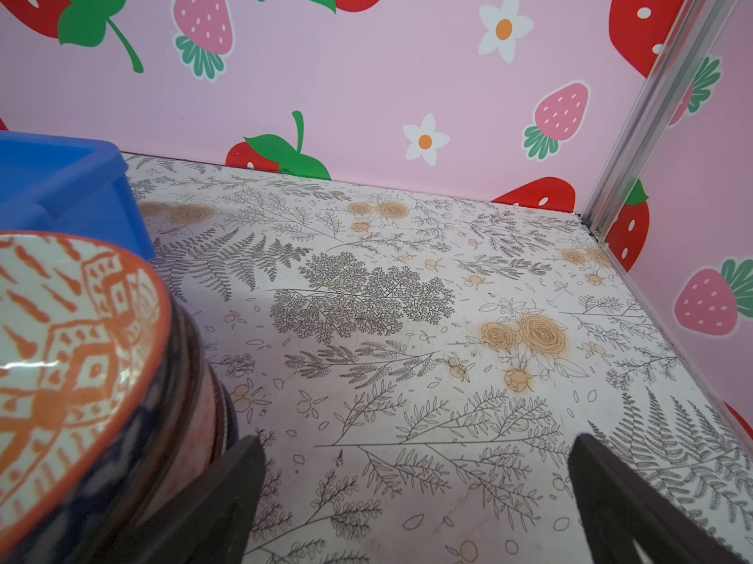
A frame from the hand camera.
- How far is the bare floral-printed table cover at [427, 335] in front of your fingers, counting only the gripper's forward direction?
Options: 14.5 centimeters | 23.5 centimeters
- 14.5 centimeters
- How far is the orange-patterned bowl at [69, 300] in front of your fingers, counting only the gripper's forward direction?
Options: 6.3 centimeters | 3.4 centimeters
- 3.4 centimeters
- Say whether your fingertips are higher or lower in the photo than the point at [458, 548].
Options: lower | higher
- higher
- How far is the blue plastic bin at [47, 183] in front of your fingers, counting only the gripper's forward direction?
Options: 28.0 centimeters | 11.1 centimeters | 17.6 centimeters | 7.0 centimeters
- 11.1 centimeters
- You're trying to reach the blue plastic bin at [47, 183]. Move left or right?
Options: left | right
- left
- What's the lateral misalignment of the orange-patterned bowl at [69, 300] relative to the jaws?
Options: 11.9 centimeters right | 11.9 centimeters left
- 11.9 centimeters left
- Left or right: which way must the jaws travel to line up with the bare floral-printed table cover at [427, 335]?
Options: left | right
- right
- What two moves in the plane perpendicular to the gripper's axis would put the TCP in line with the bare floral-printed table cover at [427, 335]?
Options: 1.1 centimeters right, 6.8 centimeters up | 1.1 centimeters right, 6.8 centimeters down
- 1.1 centimeters right, 6.8 centimeters down
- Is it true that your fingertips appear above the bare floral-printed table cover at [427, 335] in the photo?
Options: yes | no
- no
